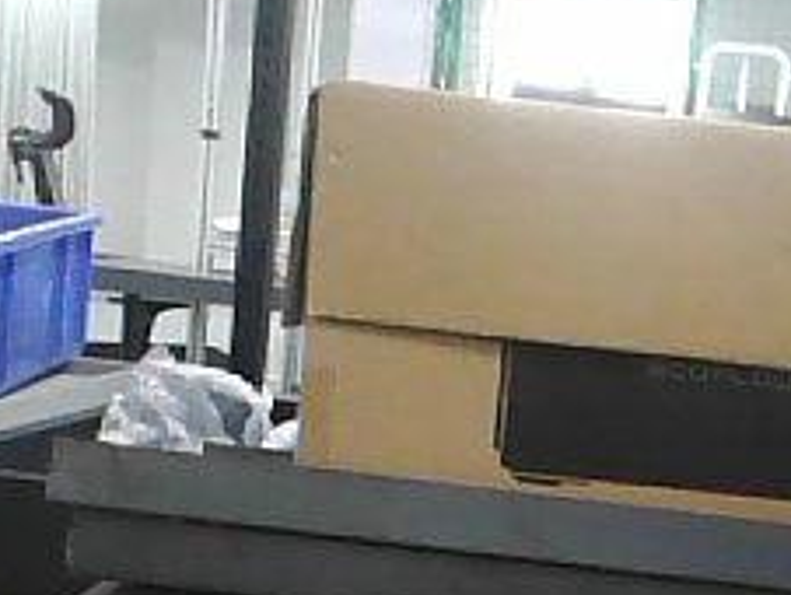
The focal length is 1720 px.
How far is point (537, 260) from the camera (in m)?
0.927
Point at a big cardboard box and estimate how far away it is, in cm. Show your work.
Position in the image: (558, 299)
Edge pixels: (700, 507), (740, 128)
Span in pixels = √((740 - 700)² + (507 - 128)²) = 381 px
Physical span ≈ 20.7 cm
Distance from the camera = focal length · physical span / span in pixels = 1720 · 20.7 / 381 = 93.4 cm
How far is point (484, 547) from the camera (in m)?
0.929
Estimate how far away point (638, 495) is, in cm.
94.7
